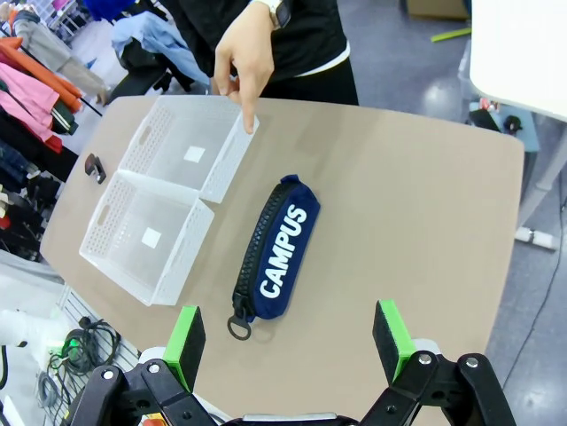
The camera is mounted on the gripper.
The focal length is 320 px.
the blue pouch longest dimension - 9.8 inches
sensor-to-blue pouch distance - 19.3 inches
